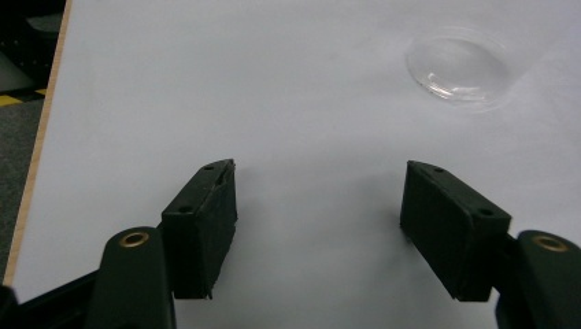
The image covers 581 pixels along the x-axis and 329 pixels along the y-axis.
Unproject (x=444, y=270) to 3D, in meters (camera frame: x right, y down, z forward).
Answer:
(0.046, 0.031, 0.088)

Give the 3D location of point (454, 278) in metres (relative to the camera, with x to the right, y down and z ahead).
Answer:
(0.046, 0.032, 0.083)

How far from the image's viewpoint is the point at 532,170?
18.3 cm

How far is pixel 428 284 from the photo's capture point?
142 mm

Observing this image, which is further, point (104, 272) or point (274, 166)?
point (274, 166)

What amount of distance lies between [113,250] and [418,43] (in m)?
0.24

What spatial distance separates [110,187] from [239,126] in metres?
0.08

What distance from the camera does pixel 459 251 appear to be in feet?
0.26

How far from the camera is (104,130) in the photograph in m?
0.18

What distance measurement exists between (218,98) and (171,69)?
0.04 meters

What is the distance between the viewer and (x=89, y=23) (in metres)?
0.22

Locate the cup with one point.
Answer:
[458, 67]

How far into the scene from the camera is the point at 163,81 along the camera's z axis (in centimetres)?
20.1

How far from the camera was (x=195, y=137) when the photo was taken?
180mm

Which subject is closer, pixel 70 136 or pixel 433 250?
pixel 433 250

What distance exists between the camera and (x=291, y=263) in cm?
14.6

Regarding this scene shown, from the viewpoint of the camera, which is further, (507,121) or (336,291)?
(507,121)

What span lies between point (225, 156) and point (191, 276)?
103 mm
